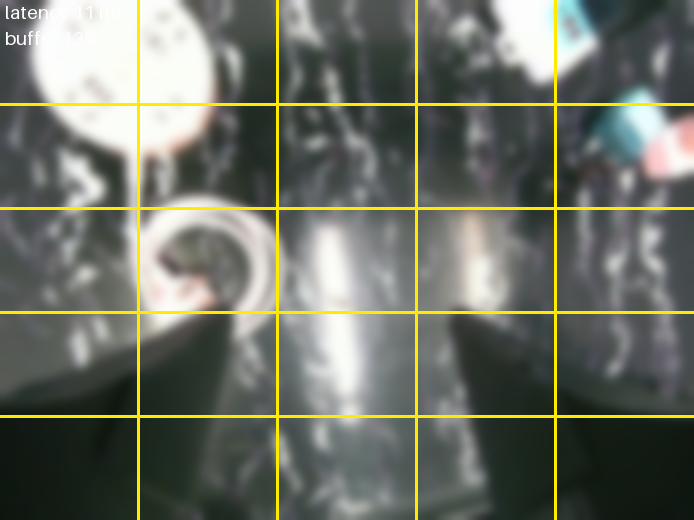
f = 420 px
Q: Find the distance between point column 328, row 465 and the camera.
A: 342mm
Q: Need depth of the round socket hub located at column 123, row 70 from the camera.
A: 251mm
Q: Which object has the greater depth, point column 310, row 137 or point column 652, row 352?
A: Point column 652, row 352
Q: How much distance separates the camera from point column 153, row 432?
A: 89mm
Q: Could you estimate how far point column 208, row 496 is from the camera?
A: 322mm
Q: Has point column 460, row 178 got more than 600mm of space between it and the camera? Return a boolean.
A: False
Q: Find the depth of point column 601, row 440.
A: 64mm
